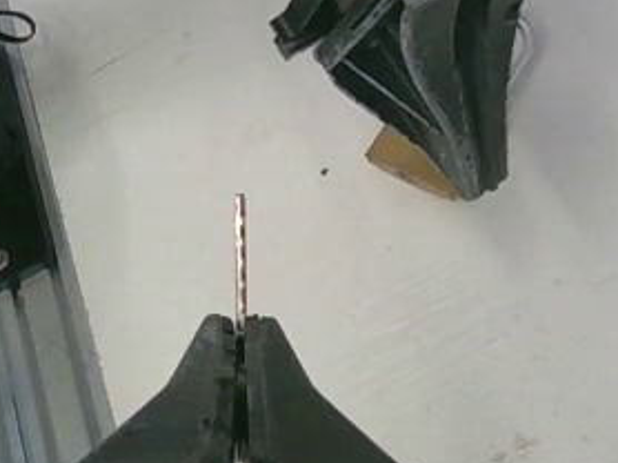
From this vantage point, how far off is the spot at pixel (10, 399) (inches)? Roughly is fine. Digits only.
21
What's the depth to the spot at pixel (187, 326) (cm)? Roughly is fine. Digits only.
50
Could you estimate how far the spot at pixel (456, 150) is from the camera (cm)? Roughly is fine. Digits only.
34
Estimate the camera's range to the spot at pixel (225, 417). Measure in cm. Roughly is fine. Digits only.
10
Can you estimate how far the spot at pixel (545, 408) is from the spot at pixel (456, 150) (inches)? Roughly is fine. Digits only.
6
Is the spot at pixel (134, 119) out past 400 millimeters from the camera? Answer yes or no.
Yes
